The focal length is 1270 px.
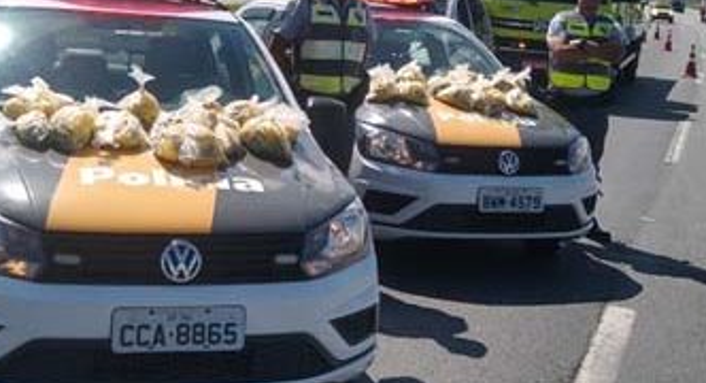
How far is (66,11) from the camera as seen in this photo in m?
5.76

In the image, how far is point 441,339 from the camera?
613 cm

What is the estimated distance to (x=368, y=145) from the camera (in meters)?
7.66

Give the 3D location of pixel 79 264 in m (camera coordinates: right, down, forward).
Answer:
(-0.89, 0.24, 4.14)

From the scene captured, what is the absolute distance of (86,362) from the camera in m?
4.10

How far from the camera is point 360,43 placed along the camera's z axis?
293 inches

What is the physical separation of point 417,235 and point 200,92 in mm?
2099

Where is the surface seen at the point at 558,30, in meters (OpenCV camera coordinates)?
(1.57, -1.23, 9.66)

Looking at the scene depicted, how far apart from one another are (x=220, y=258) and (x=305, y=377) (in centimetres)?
52

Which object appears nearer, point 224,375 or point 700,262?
point 224,375

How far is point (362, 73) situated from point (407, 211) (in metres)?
0.88

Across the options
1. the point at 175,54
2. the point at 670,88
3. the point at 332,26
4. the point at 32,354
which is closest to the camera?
the point at 32,354

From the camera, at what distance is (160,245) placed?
420cm

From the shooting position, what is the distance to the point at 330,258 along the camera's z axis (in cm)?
454

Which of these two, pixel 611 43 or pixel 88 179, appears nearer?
pixel 88 179

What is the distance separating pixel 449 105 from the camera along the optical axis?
26.6 ft

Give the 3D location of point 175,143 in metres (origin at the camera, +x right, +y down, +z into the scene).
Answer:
(-0.67, -0.18, 4.82)

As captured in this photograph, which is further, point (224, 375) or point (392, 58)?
point (392, 58)

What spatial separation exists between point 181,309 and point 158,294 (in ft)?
0.30

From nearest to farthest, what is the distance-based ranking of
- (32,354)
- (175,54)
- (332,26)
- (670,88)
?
(32,354) → (175,54) → (332,26) → (670,88)

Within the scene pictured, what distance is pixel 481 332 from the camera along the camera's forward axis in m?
6.29

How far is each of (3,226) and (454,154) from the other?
3.68 m

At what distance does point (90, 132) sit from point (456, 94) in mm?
3665
